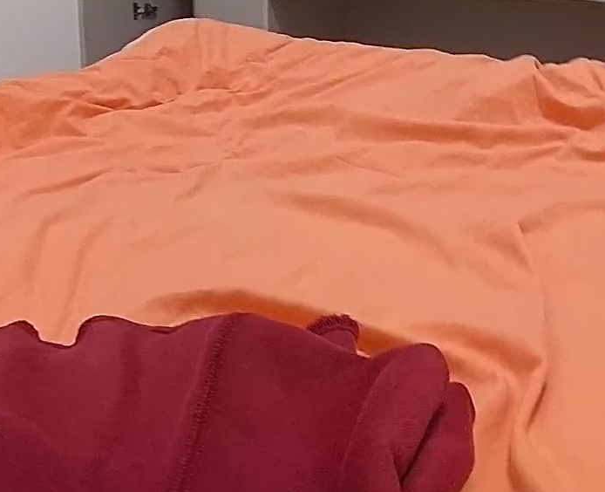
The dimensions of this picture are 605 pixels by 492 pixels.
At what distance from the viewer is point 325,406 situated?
0.177 m

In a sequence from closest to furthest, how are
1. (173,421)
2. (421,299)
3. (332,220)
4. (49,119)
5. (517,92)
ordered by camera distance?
1. (173,421)
2. (421,299)
3. (332,220)
4. (517,92)
5. (49,119)

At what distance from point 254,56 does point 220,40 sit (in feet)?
0.344

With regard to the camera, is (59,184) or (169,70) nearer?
(59,184)

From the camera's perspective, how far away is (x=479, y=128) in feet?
2.474

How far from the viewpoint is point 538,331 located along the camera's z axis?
1.067 feet

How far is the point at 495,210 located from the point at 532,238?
0.059 metres

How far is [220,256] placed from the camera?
1.518ft

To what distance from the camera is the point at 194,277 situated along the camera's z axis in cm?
43.1

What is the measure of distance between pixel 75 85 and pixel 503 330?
3.082ft

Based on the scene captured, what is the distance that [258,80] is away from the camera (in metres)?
1.150

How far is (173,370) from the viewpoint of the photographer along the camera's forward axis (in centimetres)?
20.3

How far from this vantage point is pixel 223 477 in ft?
0.537

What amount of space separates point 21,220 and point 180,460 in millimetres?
469

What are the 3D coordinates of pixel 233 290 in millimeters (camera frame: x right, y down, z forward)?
(-41, 26, 378)

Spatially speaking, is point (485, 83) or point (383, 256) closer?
point (383, 256)

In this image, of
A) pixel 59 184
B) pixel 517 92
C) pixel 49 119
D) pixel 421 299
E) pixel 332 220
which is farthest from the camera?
pixel 49 119

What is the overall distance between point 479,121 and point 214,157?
1.079 feet

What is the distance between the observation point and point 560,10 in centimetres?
160.5

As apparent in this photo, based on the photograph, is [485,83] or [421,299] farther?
[485,83]

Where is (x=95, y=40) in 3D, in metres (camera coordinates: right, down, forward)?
(-0.694, -0.703, 2.017)

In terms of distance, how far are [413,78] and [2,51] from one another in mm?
1375

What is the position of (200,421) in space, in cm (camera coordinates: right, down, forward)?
(-3.0, 5.0, 18.0)
